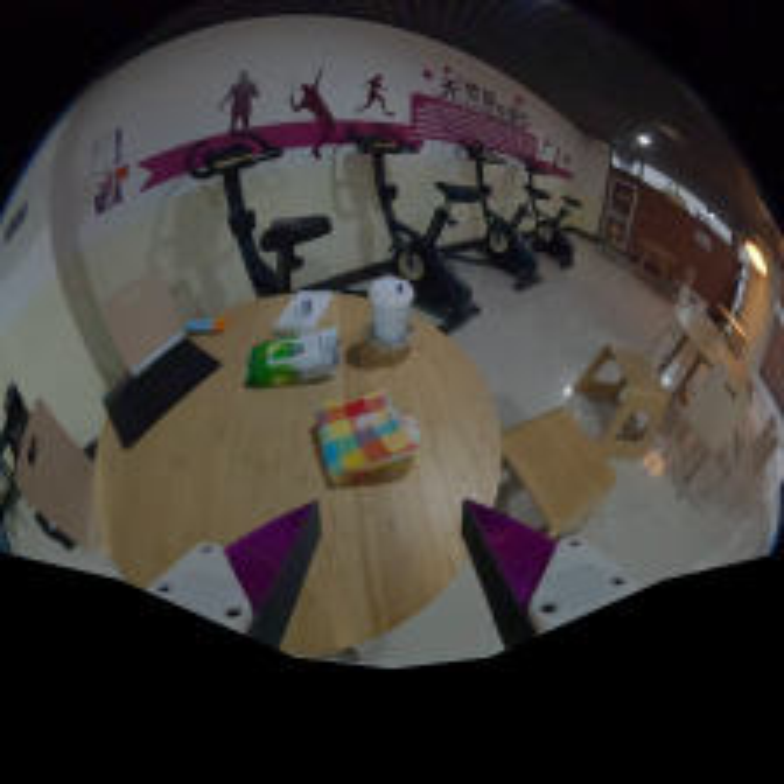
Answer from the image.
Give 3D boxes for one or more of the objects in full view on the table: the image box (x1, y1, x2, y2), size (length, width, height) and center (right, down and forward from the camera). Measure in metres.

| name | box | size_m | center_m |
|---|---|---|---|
| colorful checkered cloth | [315, 388, 420, 483] | [0.156, 0.125, 0.066] | [-0.033, 0.070, 0.480] |

